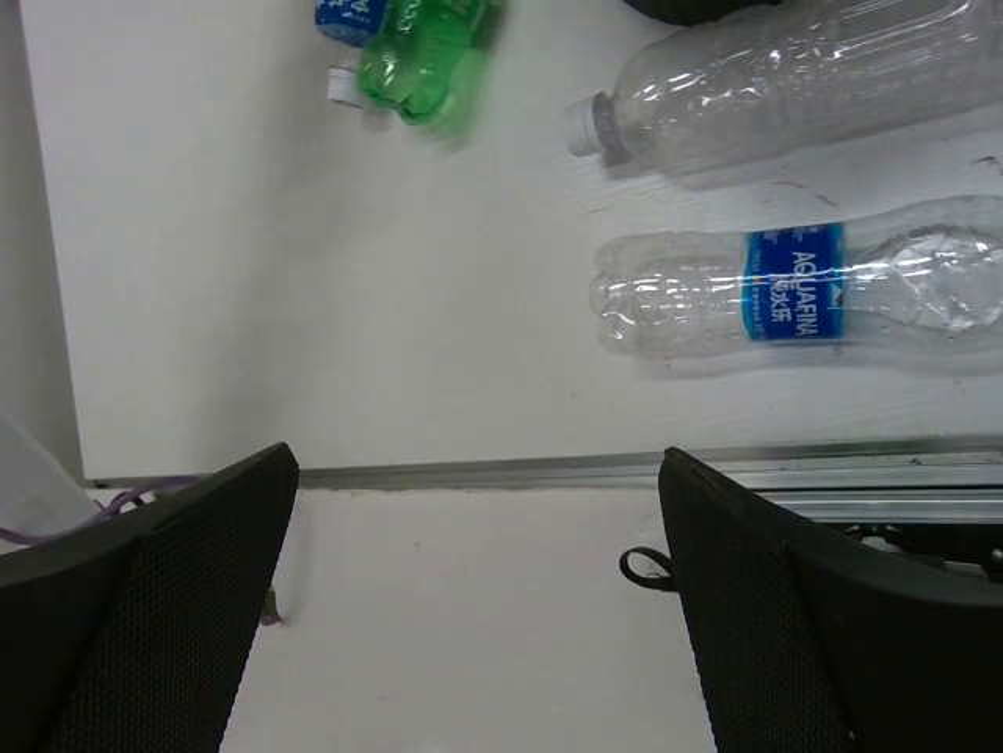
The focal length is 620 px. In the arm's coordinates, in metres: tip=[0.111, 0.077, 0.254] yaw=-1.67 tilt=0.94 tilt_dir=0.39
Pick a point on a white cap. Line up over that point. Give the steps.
White cap: at (580, 132)
Spot straight below the gripper: (724, 382)
Gap right in the picture ≈ -0.074 m
Gap up in the picture ≈ 0.141 m
Picture right, in the arm's axes = (cos(yaw), sin(yaw)) = (cos(-1.67), sin(-1.67)) = (-0.099, -0.995)
Picture up, in the arm's axes = (-sin(yaw), cos(yaw)) = (0.995, -0.099)
Move = gap right × picture right + gap up × picture up = -0.074 × (-0.099, -0.995) + 0.141 × (0.995, -0.099) = (0.148, 0.060) m
New position = tip + move = (0.111, 0.077) + (0.148, 0.060) = (0.259, 0.137) m
Length of the move = √(0.148² + 0.060²) = 0.160 m
Already lined up (within 0.02 m)? 0.160 ≥ 0.02, so no
